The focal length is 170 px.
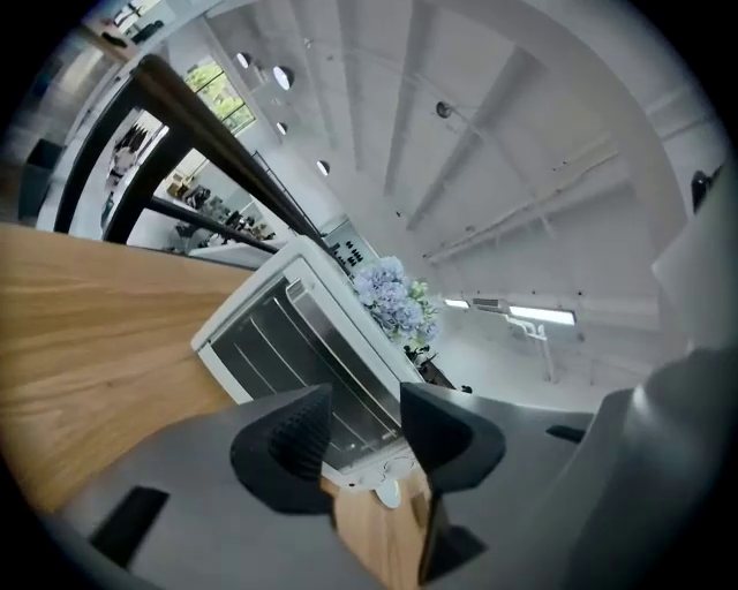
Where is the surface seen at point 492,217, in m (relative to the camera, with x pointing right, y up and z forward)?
(2.268, 1.475, 2.575)

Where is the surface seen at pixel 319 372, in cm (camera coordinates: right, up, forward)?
(-6.3, -9.9, 21.9)

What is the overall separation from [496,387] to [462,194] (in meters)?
4.176

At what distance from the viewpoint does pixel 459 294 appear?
17.854 ft

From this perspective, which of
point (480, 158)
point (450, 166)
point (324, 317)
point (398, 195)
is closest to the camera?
point (324, 317)

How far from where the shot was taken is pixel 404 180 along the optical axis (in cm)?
432.7

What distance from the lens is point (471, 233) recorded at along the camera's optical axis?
3096 millimetres

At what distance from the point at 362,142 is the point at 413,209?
2717 mm

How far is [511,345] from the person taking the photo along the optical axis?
12.324 feet

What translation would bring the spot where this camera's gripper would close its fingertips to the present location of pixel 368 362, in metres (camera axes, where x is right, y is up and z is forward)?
(-0.006, -0.028, 0.106)

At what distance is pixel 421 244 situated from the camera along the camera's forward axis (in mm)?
6032

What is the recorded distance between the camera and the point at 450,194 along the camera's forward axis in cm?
318.2

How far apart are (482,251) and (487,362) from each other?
289.3 cm

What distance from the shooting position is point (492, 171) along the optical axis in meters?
1.963

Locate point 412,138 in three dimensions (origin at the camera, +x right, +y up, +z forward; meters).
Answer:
(0.975, 3.462, 2.917)

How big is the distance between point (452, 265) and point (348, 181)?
15.709 feet

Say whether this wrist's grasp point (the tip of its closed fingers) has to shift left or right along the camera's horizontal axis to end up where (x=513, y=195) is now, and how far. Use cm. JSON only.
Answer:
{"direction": "right", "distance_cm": 217.7}

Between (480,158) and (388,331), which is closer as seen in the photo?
(388,331)

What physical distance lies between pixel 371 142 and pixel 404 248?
370.0 centimetres

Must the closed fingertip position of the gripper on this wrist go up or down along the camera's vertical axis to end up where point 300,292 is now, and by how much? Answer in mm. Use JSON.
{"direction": "up", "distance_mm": 61}

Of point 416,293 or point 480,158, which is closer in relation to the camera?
point 416,293

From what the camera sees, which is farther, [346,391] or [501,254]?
[501,254]

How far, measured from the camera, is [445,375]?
4.630m

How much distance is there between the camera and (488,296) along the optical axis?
13.111 feet

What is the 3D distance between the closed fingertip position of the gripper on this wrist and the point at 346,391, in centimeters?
13.9

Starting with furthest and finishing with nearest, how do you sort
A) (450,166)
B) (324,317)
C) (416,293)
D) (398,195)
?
1. (398,195)
2. (450,166)
3. (416,293)
4. (324,317)

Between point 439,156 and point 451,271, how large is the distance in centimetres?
331.1
